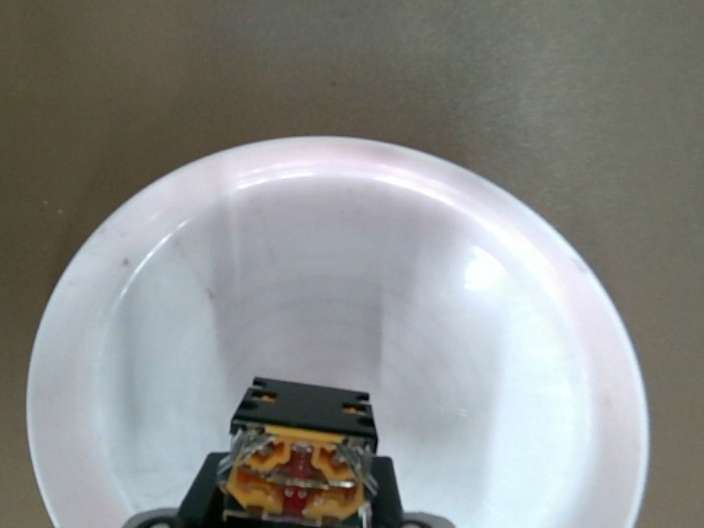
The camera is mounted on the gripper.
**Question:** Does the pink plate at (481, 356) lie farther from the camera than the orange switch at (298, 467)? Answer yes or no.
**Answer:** Yes.

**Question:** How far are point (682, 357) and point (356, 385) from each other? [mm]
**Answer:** 101 millimetres.

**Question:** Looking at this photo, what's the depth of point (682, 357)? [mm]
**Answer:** 172 millimetres.

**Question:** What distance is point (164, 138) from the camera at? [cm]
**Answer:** 17.0 centimetres.

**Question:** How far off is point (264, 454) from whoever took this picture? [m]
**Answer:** 0.138 metres.

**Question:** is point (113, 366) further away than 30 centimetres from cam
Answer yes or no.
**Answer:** No.

